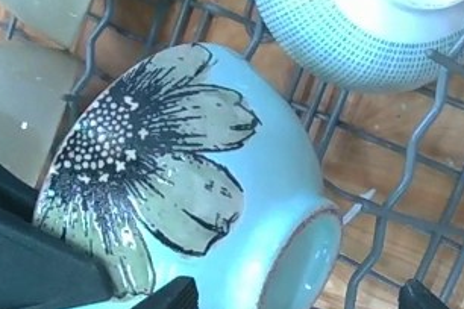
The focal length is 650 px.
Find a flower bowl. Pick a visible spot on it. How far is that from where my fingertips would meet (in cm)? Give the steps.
Where the fingertips would meet: pixel (295, 292), depth ≈ 14.9 cm
Flower bowl: pixel (170, 205), depth ≈ 18.9 cm
Forward = object depth − fingertip depth = 18.9 − 14.9 = 4.0 cm
Right of the fingertips ≈ -3.8 cm
Down from the fingertips ≈ -2.0 cm
Distance = √(forward² + right² + down²) = √(4.0² + (-3.8)² + (-2.0)²) = 5.9 cm
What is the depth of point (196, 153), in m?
0.19
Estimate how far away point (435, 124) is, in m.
0.30
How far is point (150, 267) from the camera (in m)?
0.19
